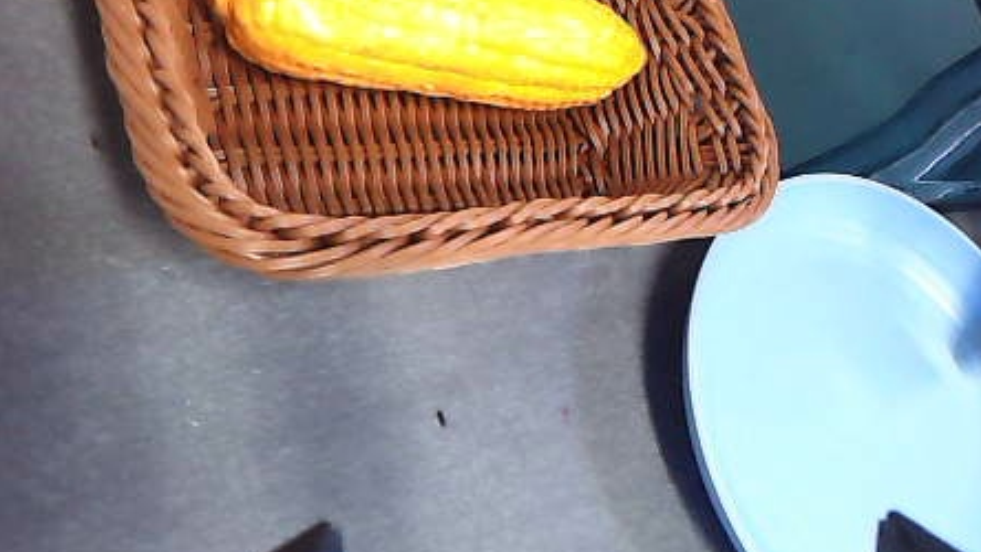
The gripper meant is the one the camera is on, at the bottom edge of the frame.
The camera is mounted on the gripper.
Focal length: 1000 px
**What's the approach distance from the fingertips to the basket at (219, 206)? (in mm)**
118 millimeters.

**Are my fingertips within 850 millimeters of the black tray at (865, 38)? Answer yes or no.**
Yes.

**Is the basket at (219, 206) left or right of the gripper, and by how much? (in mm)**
Left 91 millimeters.

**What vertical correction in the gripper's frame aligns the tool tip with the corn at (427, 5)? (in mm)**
Up 50 millimeters.

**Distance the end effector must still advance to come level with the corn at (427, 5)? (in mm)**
201 millimeters.

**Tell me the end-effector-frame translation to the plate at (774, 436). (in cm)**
Right 5.8 centimeters, down 10.4 centimeters and forward 22.3 centimeters.

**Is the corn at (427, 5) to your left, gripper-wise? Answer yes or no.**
Yes.

